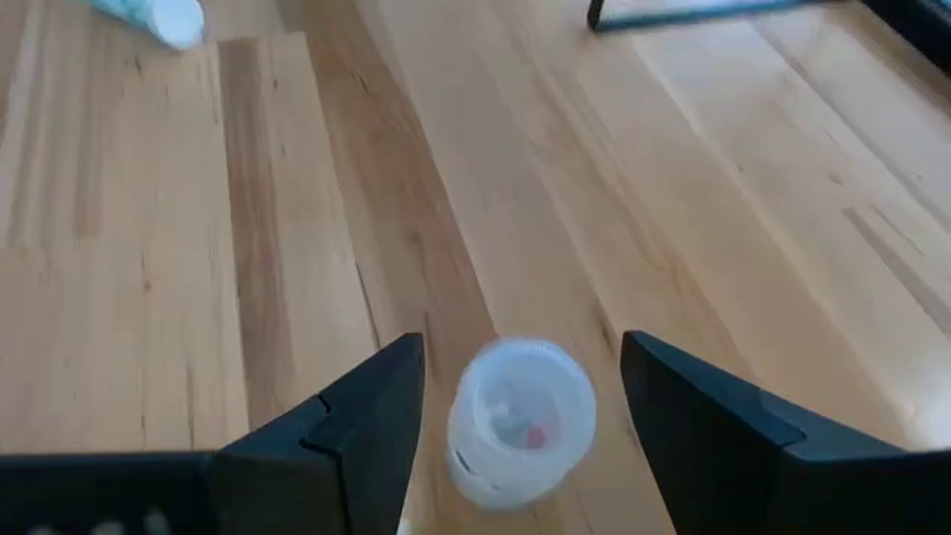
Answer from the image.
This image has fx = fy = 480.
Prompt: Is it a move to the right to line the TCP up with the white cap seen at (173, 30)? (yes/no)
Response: no

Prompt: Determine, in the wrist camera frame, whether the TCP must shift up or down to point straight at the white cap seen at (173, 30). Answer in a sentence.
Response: It's up.

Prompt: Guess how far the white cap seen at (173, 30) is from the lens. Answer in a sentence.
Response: The camera is 0.236 metres from the white cap seen at (173, 30).

